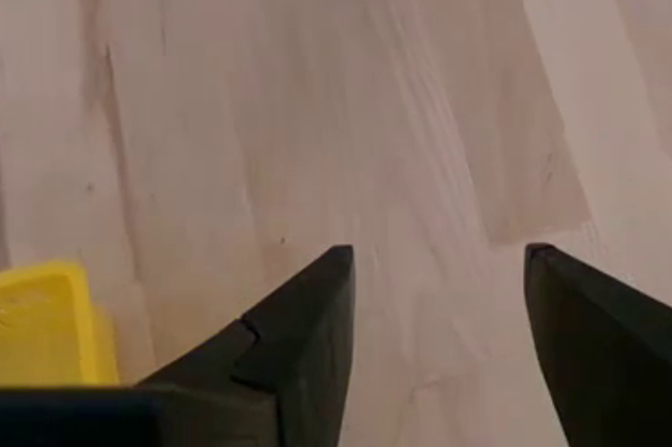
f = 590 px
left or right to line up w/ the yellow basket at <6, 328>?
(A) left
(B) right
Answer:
A
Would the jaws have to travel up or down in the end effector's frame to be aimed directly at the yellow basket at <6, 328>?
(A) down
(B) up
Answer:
A
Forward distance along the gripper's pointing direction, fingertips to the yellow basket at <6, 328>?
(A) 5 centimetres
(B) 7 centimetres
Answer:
B
